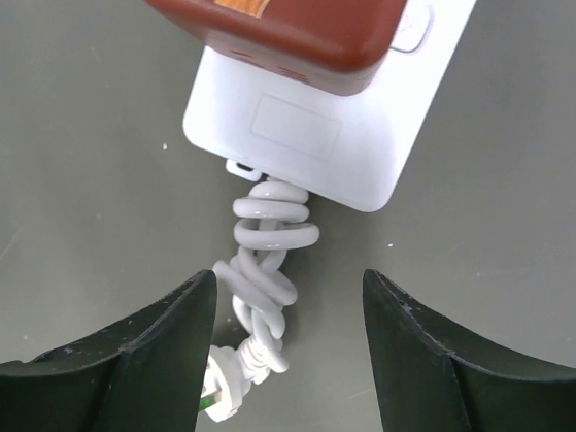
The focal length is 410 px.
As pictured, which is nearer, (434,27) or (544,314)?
(434,27)

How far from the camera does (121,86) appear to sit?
17.7cm

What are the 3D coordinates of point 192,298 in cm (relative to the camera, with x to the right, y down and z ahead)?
(-2.7, 2.4, 11.6)

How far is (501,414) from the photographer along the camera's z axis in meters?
0.05

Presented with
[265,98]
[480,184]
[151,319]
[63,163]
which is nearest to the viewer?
[151,319]

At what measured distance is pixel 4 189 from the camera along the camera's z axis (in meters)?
0.19

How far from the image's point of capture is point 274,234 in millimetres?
152

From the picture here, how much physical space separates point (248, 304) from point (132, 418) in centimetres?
8.2

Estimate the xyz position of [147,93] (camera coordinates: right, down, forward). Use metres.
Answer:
(-0.060, -0.053, 0.176)

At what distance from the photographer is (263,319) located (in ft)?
0.52

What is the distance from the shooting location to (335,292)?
0.18m

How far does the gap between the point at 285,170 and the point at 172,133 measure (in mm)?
63

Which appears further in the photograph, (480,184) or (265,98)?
(480,184)

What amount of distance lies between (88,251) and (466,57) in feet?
0.61

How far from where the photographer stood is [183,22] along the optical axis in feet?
0.30

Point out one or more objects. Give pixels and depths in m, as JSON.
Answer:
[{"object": "red-brown cube plug", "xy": [279, 8], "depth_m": 0.079}, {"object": "long white power strip", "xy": [325, 128], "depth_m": 0.139}, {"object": "small white plug", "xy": [222, 387], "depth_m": 0.169}]

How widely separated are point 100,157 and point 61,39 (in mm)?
52

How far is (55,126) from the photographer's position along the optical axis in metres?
0.18
